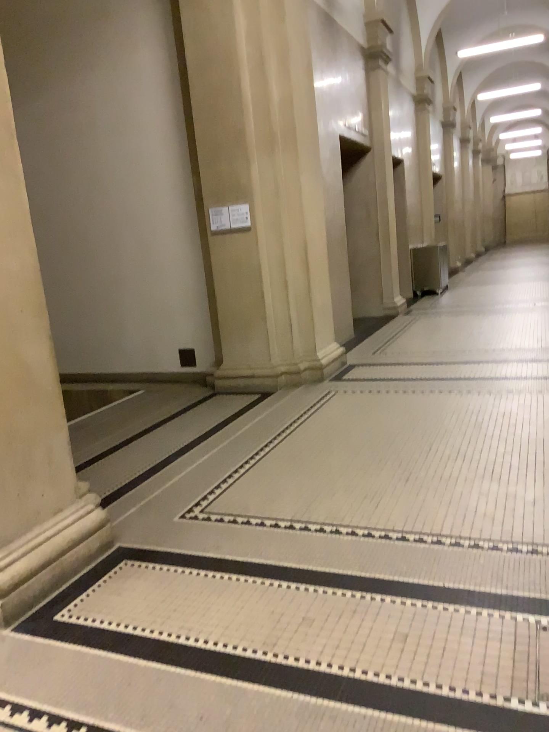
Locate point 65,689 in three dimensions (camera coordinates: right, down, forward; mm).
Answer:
(-699, 1116, 2051)

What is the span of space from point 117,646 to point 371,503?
150 cm

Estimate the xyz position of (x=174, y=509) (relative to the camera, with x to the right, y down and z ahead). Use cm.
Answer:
(-56, 85, 342)

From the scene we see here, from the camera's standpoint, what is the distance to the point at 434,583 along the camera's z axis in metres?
2.47

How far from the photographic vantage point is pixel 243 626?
2285 mm

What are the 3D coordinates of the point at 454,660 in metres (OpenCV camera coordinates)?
(0.60, 1.00, 2.01)

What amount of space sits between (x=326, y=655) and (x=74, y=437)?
130 inches

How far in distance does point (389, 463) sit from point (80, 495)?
183cm

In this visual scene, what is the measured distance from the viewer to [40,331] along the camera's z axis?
9.14ft

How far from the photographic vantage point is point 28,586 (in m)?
2.57

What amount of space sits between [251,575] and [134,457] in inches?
75.3

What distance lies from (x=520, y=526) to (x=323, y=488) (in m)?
1.08

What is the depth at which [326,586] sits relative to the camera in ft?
8.28

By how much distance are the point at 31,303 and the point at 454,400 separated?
344 centimetres

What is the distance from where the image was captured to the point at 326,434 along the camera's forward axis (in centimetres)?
441

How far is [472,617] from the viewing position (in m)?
2.23

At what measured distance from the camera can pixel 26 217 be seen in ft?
8.97

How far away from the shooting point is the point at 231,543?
297 cm

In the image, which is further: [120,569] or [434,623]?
[120,569]
